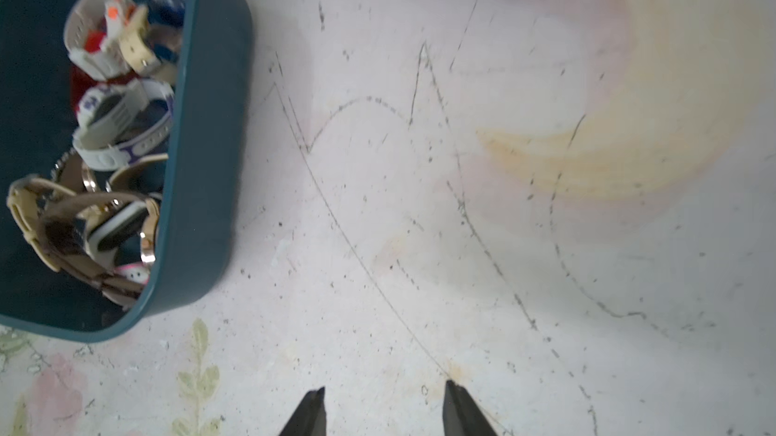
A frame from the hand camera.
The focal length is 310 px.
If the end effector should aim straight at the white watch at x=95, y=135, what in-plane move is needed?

left 16.9 centimeters, up 5.1 centimeters

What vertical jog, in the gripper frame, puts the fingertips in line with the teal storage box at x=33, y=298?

down 4.6 centimeters

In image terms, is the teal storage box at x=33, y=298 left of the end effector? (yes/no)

yes

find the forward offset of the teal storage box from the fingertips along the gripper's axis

roughly 10.3 centimeters

